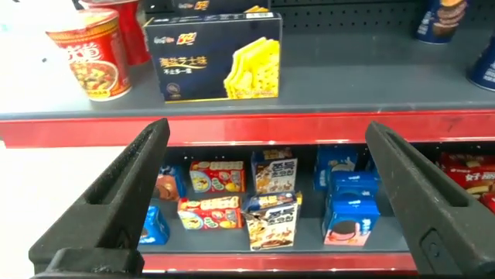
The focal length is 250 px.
Pulling the red noodle cup to centre it in the picture: is the trailing edge its left or right side?
Left.
Would a gripper starting at the right edge of the image have less or more risk of hitting the red noodle cup than one at the left edge?
Less.
If only the right half of the picture were kept, would the blue box at (155, 233) be cropped out?
Yes.
